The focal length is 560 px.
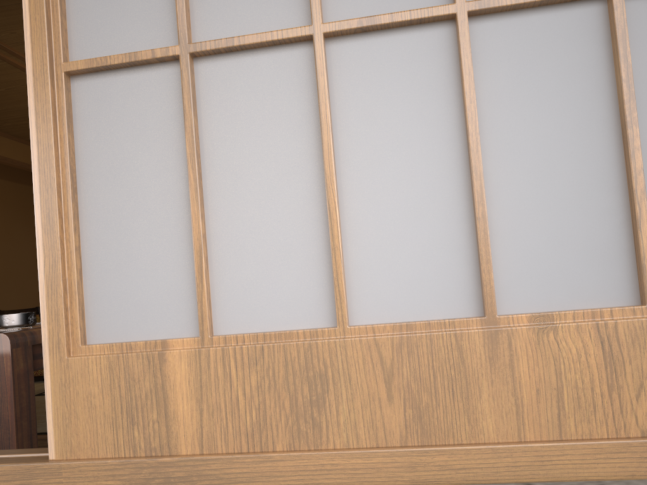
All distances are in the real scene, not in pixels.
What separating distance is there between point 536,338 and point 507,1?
0.30 meters

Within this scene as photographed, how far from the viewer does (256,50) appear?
12.0 ft

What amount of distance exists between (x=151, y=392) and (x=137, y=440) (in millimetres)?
48

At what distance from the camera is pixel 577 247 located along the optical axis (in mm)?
3539

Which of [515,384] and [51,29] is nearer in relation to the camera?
[515,384]

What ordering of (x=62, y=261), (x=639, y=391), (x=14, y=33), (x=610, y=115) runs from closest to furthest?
(x=639, y=391)
(x=62, y=261)
(x=610, y=115)
(x=14, y=33)

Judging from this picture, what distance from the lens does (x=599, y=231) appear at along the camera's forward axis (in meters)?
3.47

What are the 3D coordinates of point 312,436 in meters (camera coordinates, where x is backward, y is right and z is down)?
(-0.51, -0.01, 0.17)

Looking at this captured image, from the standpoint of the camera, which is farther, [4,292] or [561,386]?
[4,292]

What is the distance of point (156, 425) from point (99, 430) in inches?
2.3

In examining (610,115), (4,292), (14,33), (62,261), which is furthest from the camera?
(4,292)

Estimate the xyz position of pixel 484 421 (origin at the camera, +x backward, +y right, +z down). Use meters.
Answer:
(-0.48, 0.14, 0.15)

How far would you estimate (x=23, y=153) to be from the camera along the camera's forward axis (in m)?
6.53

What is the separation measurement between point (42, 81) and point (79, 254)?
176 mm

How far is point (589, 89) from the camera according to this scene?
340cm

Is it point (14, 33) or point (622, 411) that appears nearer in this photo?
point (622, 411)

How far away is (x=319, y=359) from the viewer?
51cm

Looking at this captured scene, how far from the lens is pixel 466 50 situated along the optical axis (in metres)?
0.51

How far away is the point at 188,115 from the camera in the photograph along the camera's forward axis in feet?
1.79

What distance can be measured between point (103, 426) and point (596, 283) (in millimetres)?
3258

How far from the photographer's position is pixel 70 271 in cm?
56

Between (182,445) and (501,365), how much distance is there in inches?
11.8

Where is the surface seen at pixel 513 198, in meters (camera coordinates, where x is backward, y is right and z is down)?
(-3.44, 1.17, -0.34)
